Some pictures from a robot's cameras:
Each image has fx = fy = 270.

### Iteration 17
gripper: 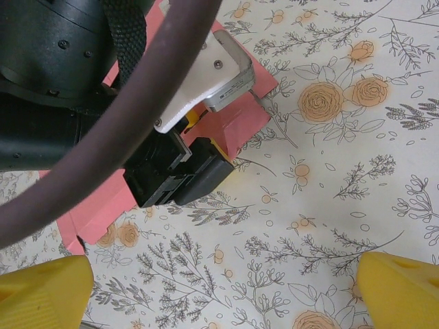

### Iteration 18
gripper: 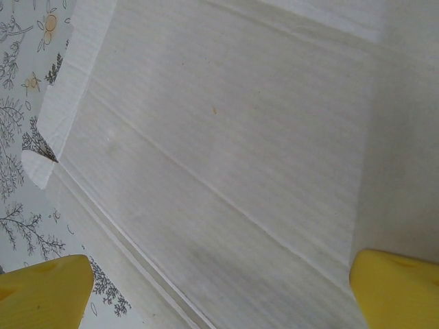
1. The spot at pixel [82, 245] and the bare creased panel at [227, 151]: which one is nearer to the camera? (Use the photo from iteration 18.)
The bare creased panel at [227, 151]
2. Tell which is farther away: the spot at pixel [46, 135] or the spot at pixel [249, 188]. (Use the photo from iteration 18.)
The spot at pixel [46, 135]
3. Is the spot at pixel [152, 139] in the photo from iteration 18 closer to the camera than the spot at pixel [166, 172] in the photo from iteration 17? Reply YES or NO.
YES
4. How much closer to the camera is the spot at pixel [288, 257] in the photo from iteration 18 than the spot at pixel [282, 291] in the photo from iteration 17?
5.2 in
